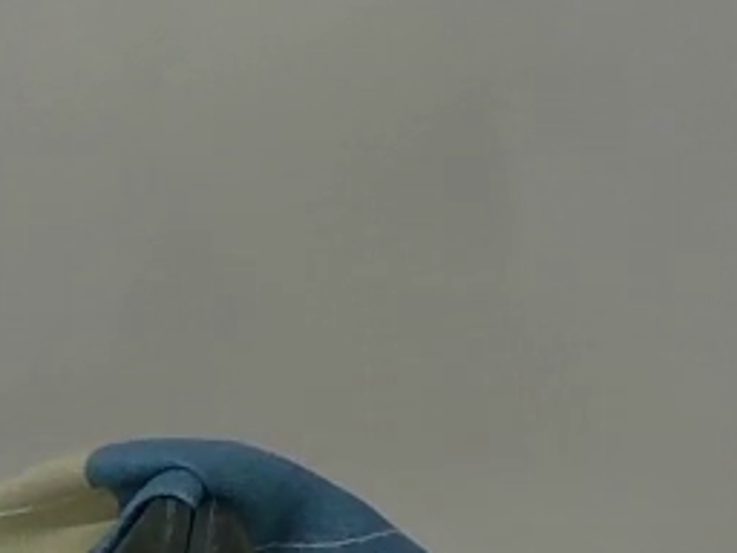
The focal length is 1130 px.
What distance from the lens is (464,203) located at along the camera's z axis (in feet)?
1.438

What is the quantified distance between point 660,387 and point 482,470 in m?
0.090

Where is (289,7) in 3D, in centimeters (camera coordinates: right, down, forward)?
(-2.8, -9.1, 39.4)

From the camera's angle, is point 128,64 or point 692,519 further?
point 692,519

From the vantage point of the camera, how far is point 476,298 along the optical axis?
465mm

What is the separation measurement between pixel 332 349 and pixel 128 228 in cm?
10.1

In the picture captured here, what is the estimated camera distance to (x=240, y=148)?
42.6 centimetres

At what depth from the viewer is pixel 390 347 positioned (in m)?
0.482

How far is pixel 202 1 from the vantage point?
15.47 inches

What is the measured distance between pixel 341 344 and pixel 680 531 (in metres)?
0.203

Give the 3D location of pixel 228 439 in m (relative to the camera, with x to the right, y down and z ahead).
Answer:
(-0.065, 0.075, 0.516)

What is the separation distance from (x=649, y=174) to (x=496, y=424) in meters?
0.137

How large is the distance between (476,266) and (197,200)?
113mm

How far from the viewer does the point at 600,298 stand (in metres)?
0.465

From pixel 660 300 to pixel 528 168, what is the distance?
84mm

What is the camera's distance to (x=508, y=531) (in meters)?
0.557

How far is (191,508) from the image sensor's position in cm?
13.6

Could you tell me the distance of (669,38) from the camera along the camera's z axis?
1.316 ft

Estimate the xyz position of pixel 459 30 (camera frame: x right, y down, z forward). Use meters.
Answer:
(0.030, -0.083, 0.400)
